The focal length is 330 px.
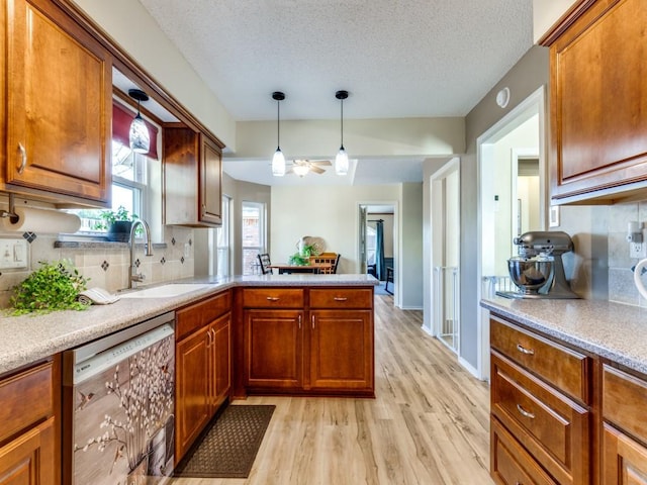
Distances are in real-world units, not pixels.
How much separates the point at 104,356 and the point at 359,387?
6.23 ft

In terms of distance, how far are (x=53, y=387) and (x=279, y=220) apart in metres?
6.34

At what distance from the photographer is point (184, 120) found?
94.7 inches

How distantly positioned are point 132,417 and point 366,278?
1863 mm

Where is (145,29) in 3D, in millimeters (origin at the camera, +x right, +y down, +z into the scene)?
(-962, -1148, 1803)

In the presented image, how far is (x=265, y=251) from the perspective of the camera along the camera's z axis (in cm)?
711

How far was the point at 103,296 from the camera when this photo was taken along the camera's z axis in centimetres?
156

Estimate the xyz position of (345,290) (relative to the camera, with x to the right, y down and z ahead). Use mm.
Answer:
(168, 372, 2590)

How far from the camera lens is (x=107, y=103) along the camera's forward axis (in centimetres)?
153

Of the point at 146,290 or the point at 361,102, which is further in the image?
the point at 361,102

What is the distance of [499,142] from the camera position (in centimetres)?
328

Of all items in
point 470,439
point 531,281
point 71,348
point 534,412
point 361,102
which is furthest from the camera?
point 361,102

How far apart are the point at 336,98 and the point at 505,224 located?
1.99 meters

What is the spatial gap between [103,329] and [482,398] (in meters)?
2.65

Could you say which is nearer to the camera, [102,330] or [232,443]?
[102,330]

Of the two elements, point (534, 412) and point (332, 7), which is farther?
point (332, 7)

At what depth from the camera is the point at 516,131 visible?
324 cm

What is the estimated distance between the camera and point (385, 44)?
2.12 metres

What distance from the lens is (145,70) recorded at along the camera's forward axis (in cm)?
182

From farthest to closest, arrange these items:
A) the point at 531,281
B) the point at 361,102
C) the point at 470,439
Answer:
the point at 361,102, the point at 470,439, the point at 531,281

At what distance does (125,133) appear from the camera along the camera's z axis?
2168 millimetres

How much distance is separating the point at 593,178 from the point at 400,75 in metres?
1.61

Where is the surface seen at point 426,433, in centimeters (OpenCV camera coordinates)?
(65, 122, 213)
